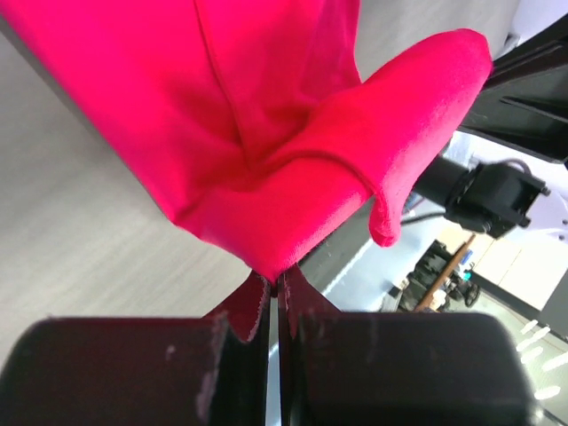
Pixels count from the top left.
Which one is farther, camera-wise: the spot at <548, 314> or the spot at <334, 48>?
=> The spot at <548, 314> sits farther back.
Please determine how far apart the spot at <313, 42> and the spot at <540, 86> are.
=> Looks like 12.2 centimetres.
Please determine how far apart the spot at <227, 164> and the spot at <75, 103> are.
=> Approximately 8.0 centimetres.
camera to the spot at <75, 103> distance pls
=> Its depth is about 13.5 centimetres.
